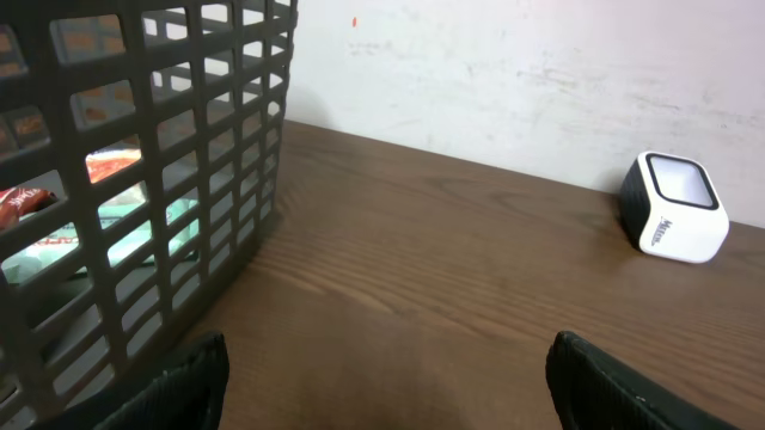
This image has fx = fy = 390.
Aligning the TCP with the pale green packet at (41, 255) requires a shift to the left.
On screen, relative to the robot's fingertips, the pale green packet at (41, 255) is higher.
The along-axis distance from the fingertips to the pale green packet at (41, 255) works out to 0.15 meters.
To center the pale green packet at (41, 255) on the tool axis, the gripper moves 0.23 meters left and 0.06 meters down.
